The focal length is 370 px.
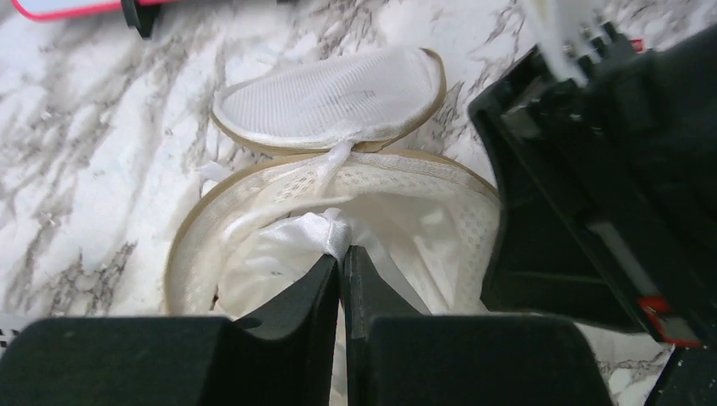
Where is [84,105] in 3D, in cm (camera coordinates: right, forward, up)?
(-28.0, 36.5, 10.3)

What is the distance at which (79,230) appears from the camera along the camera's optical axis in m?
0.333

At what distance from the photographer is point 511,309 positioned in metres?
0.180

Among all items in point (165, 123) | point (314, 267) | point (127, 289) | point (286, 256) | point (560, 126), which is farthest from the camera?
point (165, 123)

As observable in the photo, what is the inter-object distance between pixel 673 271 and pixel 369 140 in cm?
12.2

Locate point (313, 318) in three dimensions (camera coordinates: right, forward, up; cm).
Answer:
(-1.0, 7.9, -2.4)

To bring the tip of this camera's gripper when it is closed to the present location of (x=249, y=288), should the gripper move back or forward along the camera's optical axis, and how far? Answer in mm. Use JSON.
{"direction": "forward", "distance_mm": 20}

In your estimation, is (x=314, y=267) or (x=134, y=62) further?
(x=134, y=62)

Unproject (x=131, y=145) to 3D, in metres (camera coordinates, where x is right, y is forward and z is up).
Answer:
(-0.217, 0.343, 0.059)

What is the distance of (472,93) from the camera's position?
0.288m

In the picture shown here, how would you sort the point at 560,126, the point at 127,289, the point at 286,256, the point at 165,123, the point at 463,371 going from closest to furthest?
the point at 463,371 < the point at 560,126 < the point at 286,256 < the point at 127,289 < the point at 165,123

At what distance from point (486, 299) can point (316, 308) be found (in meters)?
0.130

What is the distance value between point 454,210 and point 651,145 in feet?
0.290

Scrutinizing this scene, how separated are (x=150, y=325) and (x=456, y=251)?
16.5 centimetres

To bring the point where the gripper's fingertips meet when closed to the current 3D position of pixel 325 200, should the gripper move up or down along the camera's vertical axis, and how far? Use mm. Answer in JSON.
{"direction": "up", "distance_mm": 21}

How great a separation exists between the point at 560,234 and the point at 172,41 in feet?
1.272

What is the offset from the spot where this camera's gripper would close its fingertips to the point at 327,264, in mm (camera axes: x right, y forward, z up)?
(-4, -32, 0)

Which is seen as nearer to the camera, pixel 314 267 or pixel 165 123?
pixel 314 267

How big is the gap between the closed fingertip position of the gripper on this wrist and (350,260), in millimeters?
27

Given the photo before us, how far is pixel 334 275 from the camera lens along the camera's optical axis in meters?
0.113

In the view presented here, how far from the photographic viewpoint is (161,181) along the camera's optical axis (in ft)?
1.072

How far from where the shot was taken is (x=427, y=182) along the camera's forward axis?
0.554 feet

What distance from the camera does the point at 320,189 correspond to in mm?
163

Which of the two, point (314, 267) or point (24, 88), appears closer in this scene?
point (314, 267)

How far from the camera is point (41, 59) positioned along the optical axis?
1.285 feet

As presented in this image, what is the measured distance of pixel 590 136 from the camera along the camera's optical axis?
9.2cm
